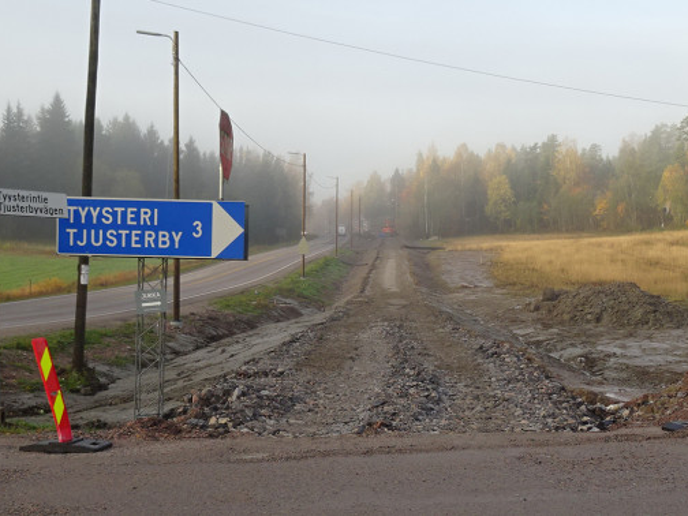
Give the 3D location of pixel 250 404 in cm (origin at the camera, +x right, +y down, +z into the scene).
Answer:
(-144, 226, 967)

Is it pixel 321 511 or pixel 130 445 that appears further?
pixel 130 445

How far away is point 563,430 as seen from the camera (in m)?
8.70

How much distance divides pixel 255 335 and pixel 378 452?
1529cm

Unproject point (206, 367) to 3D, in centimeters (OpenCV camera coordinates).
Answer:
(-336, 270, 1544)

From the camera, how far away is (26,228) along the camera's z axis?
72.1 metres

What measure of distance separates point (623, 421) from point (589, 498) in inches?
209

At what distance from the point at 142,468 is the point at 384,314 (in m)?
18.5

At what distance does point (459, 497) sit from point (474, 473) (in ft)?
2.32

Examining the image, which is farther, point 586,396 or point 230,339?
point 230,339

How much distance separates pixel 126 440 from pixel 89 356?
9282 millimetres

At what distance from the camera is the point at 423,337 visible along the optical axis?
18.8m

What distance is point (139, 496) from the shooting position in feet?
17.4

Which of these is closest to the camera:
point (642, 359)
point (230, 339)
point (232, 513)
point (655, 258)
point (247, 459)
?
point (232, 513)

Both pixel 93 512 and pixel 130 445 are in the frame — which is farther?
pixel 130 445

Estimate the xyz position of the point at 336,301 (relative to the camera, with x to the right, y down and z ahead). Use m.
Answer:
(-0.40, 2.35, 34.04)

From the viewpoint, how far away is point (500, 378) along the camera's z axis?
12.8 m

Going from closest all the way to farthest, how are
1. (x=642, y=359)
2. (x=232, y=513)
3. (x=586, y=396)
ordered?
(x=232, y=513)
(x=586, y=396)
(x=642, y=359)

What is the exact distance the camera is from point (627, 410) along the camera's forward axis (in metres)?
10.2

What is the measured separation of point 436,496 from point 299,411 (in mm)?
5110

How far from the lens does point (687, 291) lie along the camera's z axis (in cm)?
3104

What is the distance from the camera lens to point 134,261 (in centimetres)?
5914

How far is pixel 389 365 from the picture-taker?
45.5ft
